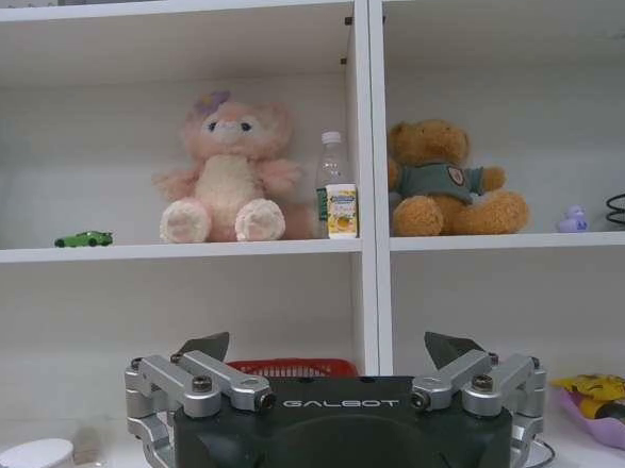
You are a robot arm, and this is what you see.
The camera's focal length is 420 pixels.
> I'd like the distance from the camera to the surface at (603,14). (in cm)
Roughly 63.6 cm.
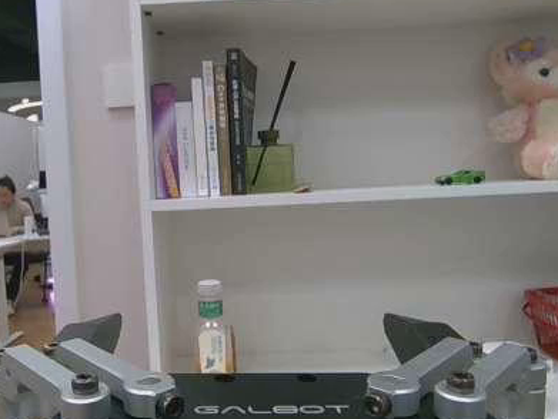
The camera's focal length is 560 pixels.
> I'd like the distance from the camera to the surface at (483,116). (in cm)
Roughly 119.0 cm.
